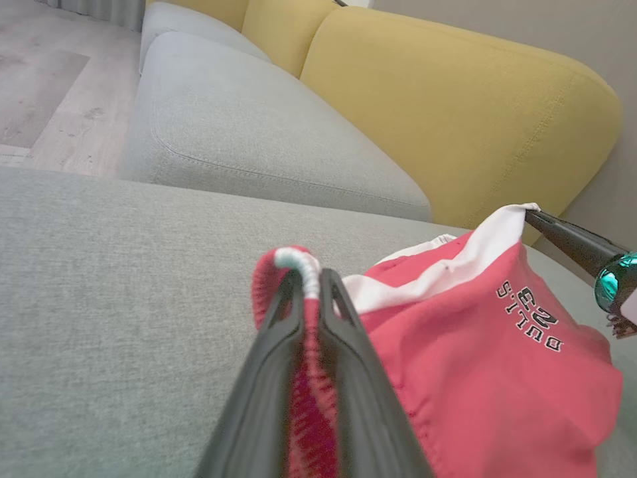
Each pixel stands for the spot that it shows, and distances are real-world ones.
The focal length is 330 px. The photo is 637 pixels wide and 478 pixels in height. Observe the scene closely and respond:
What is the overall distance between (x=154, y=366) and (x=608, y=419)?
0.234 m

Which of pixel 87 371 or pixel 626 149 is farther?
pixel 626 149

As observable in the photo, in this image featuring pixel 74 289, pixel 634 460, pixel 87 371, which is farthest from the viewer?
pixel 634 460

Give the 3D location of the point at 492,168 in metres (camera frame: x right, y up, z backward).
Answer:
(0.350, 0.141, -0.662)

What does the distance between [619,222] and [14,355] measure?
995 millimetres

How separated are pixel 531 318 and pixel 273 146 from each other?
16.51 inches

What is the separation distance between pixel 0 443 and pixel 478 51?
924 mm

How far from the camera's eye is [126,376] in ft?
0.411

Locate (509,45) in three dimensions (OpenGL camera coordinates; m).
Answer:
(0.403, 0.409, -0.695)

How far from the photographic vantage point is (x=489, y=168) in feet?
2.188

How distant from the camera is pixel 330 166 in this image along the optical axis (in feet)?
1.831

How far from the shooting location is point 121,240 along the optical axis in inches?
7.47

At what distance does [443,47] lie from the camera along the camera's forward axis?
80.7 cm

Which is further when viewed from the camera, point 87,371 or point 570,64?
point 570,64

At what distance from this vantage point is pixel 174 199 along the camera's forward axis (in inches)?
10.07

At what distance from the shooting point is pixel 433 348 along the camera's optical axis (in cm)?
14.6

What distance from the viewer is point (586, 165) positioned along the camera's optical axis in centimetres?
69.5
